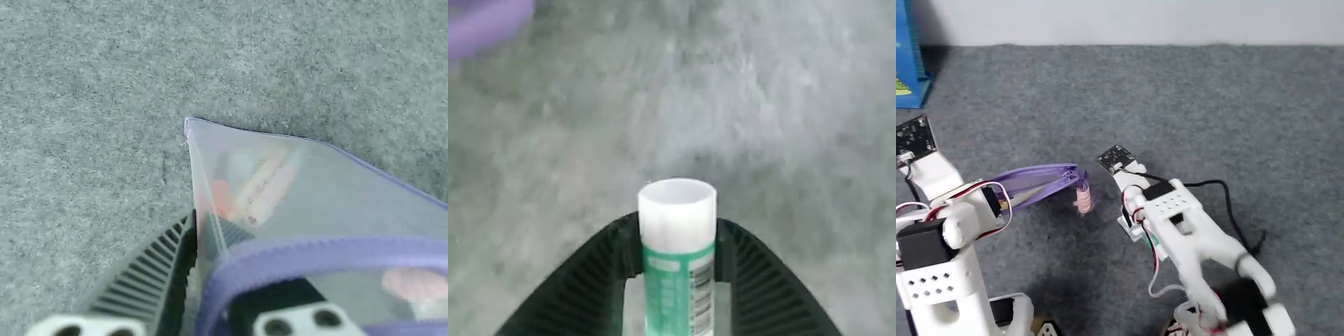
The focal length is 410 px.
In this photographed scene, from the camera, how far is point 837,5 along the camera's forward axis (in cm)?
11.3

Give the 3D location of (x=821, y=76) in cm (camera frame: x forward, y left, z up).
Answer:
(12.0, -4.4, 2.7)

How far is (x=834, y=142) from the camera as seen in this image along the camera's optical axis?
0.412ft

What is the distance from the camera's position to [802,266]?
0.457ft

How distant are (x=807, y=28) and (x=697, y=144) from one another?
0.153 feet

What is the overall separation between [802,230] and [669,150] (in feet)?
0.171

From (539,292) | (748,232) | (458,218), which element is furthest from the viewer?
(458,218)

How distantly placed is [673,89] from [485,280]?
0.090 meters

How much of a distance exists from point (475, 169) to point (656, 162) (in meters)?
0.056

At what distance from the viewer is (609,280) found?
3.98 inches

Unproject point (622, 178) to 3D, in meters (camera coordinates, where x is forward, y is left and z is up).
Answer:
(0.132, 0.016, -0.003)

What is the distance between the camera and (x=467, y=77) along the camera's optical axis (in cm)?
12.4

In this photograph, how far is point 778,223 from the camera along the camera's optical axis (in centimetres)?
13.5

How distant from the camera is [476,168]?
0.133m

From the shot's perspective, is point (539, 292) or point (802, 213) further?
point (802, 213)

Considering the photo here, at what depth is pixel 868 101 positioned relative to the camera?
12.1cm

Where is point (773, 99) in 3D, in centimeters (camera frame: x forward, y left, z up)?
(12.2, -3.0, 2.1)

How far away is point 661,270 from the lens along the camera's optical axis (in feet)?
0.368

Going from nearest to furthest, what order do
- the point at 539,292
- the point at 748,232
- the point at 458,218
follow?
the point at 539,292 < the point at 748,232 < the point at 458,218

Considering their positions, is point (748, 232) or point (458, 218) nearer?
point (748, 232)

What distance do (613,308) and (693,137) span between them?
56mm

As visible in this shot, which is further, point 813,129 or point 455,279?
point 455,279
